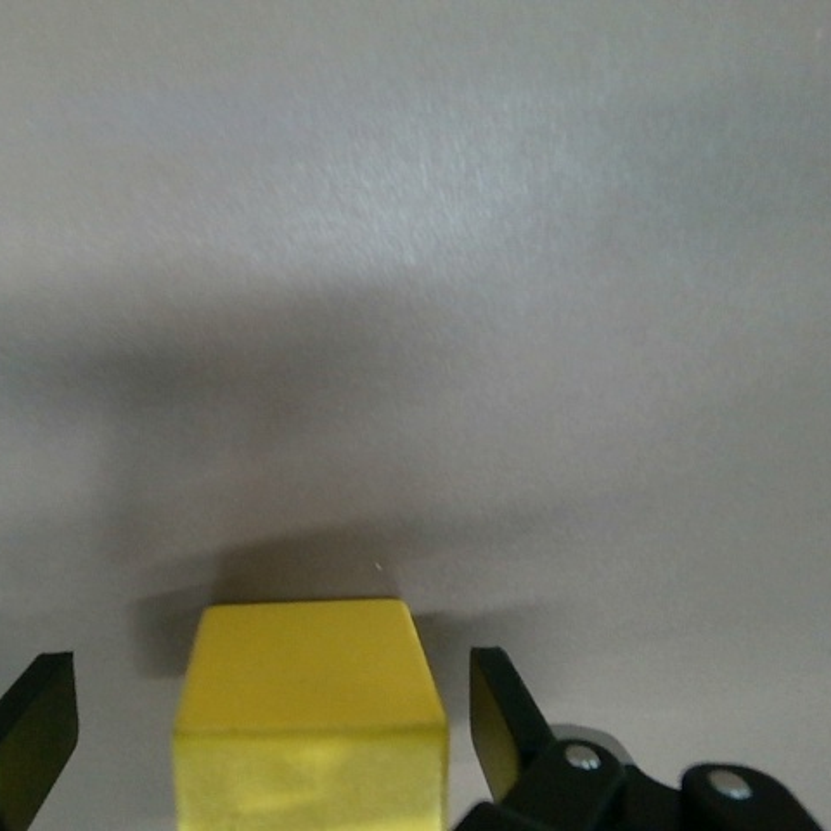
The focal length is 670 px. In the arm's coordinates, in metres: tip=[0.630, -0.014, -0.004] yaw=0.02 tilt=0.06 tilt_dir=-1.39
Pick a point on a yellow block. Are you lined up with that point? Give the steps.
Yellow block: pixel (310, 726)
Spot straight below the gripper: (273, 662)
Gap right in the picture ~ 0.008 m
Gap up in the picture ~ 0.012 m, ignoring height (the point only appears below the landing spot because of the viewpoint)
Picture right, in the arm's axes = (cos(yaw), sin(yaw)) = (cos(0.02), sin(0.02)) = (1.000, 0.020)
Picture up, in the arm's axes = (-sin(yaw), cos(yaw)) = (-0.020, 1.000)
Move = gap right * picture right + gap up * picture up = 0.008 * (1.000, 0.020) + 0.012 * (-0.020, 1.000) = (0.008, 0.012) m
New position = tip + move = (0.630, -0.014) + (0.008, 0.012) = (0.638, -0.002) m
Length of the move = sqrt(0.008**2 + 0.012**2) = 0.014 m
Lined up (within 0.02 m)? 0.014 < 0.02, so yes
